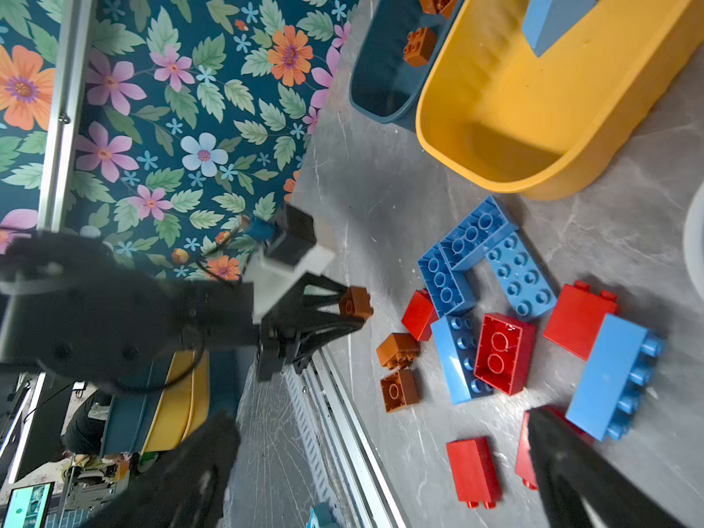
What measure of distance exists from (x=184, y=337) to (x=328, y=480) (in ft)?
0.975

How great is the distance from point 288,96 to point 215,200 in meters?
0.300

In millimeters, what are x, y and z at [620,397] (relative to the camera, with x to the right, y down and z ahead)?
(145, 67, 151)

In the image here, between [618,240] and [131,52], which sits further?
[131,52]

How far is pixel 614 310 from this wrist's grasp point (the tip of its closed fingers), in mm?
171

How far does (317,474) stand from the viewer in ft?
1.392

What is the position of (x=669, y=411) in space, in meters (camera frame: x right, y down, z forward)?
(0.177, 0.077, 0.154)

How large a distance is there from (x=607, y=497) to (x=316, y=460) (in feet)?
1.454

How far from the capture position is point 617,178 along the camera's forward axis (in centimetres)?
18.8

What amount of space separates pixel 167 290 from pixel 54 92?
1.843 ft

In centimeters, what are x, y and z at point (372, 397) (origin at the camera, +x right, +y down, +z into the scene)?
(2.7, 14.9, 35.9)

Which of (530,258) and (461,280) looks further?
(461,280)

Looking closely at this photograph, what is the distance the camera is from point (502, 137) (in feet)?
0.854

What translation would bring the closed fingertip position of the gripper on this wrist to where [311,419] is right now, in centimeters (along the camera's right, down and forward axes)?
(-6.7, 17.3, 36.7)

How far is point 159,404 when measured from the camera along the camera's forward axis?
26.81 inches

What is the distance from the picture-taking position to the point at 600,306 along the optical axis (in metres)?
0.174

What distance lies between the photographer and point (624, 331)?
0.502 ft

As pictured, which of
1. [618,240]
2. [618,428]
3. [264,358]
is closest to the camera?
[618,428]

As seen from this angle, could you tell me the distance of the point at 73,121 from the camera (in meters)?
0.569

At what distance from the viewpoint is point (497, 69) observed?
10.42 inches

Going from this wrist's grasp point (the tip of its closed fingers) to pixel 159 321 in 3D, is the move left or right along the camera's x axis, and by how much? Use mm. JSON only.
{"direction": "left", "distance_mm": 127}

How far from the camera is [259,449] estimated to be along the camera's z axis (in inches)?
23.65

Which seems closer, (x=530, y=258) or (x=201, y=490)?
(x=201, y=490)

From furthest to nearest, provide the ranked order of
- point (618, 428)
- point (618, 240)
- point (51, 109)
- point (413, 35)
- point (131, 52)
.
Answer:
point (131, 52), point (51, 109), point (413, 35), point (618, 240), point (618, 428)

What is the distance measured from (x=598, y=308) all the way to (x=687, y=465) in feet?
0.272

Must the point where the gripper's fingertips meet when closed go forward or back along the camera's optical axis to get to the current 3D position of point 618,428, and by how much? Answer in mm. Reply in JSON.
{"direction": "forward", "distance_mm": 57}

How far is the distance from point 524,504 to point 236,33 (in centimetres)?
80.4
